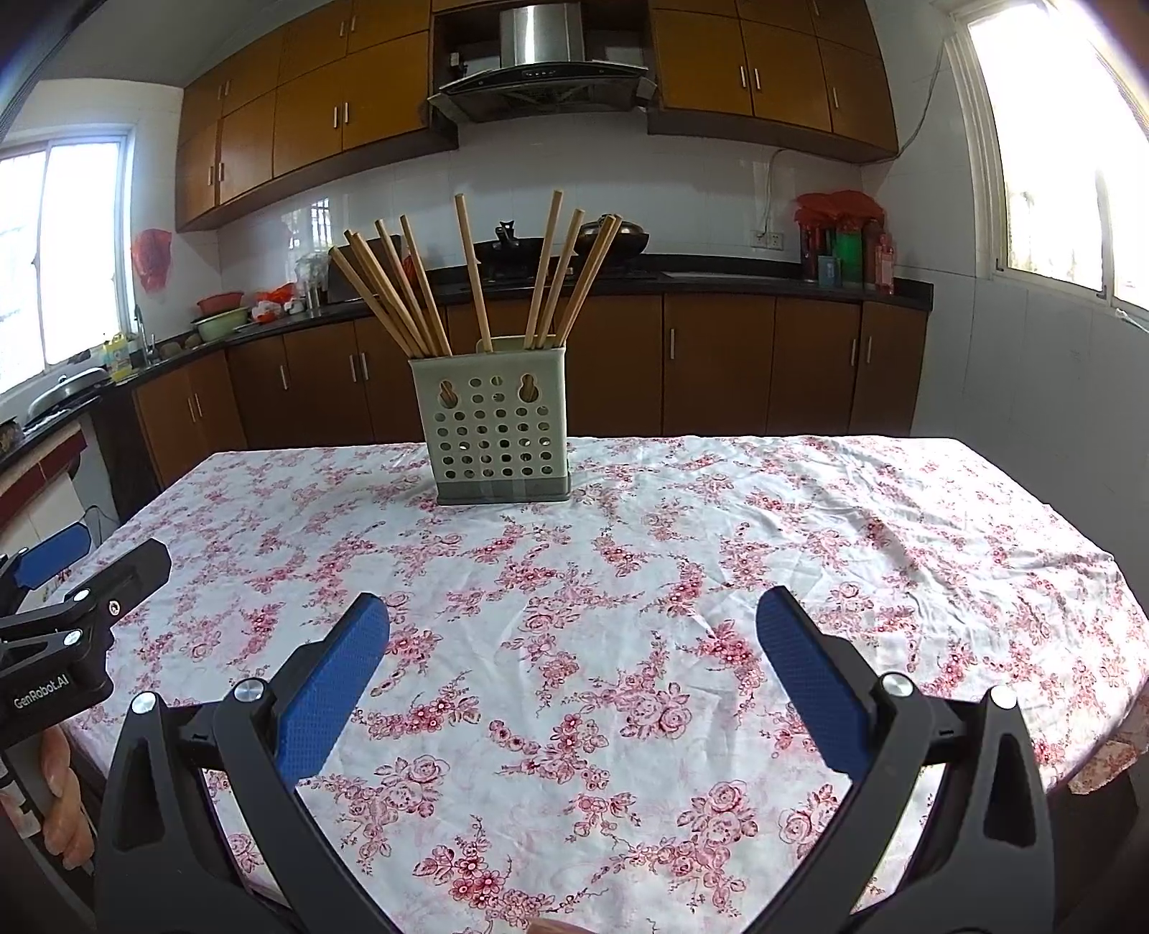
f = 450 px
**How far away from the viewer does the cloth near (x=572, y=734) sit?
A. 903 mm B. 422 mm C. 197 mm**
C

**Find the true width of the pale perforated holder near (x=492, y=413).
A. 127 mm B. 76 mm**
A

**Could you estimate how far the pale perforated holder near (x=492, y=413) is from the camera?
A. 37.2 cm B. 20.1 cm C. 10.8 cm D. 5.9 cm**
A

